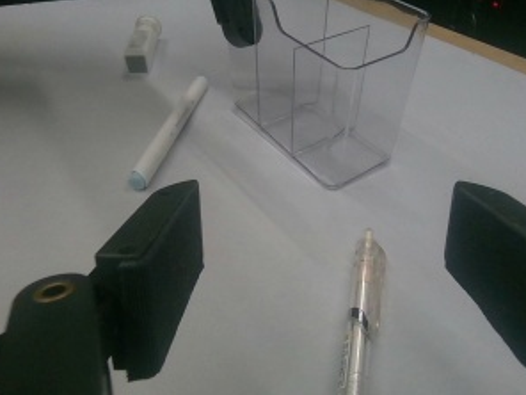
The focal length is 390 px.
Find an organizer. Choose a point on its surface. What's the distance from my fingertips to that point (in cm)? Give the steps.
Where the fingertips would meet: at (313, 203), depth ≈ 11.2 cm
Organizer: at (322, 75), depth ≈ 21.3 cm
Ahead = object depth - fingertip depth = 21.3 - 11.2 = 10.1 cm
Right of the fingertips ≈ 1.3 cm
Down from the fingertips ≈ -6.5 cm
Distance = √(ahead² + right² + down²) = √(10.1² + 1.3² + (-6.5)²) = 12.1 cm
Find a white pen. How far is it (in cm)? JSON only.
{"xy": [370, 262], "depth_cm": 20.0}
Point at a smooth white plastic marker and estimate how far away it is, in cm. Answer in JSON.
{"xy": [150, 161], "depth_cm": 24.8}
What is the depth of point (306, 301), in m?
0.189
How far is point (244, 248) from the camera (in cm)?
21.2
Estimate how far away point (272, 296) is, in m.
0.190
